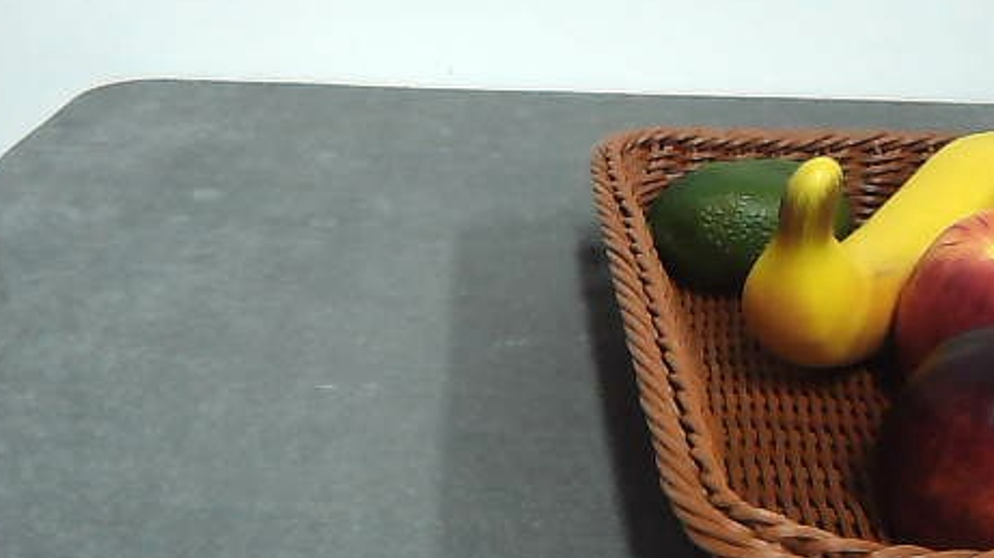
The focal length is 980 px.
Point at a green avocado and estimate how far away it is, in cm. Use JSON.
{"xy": [712, 220], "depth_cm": 40.4}
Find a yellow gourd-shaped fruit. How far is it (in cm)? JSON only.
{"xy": [818, 294], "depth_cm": 31.9}
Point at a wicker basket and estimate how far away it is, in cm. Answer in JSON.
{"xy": [760, 440], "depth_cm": 33.5}
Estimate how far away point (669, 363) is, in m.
0.28
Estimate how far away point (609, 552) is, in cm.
30.2
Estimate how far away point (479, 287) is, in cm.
44.9
